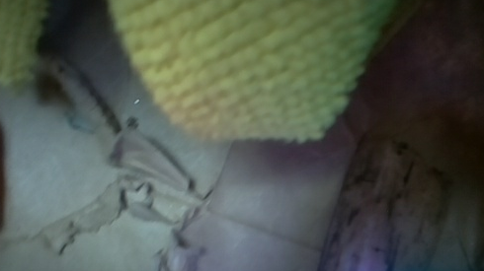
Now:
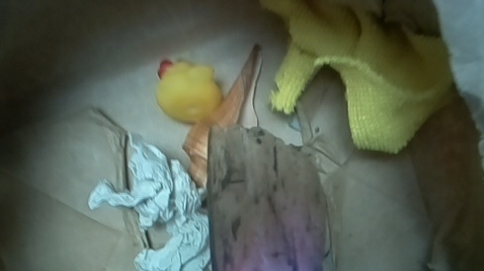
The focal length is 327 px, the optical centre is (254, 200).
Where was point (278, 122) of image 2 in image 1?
[41, 125]
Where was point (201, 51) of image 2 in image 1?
out of view
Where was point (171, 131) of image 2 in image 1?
out of view
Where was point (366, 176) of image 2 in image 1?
[267, 210]
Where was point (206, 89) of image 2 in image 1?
out of view
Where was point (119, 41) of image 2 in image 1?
out of view
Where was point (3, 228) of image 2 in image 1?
out of view
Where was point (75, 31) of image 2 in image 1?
out of view
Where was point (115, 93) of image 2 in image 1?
out of view
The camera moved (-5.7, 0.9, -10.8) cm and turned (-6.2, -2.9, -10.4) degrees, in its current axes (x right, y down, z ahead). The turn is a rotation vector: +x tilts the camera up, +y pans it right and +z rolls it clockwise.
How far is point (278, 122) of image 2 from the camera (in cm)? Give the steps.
Match in image 1: (41, 125)
Lens distortion: too large to triangulate
Depth ≈ 18.5 cm
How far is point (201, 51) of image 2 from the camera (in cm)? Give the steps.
Match in image 1: out of view, so can't triangulate
Depth ≈ 17.6 cm
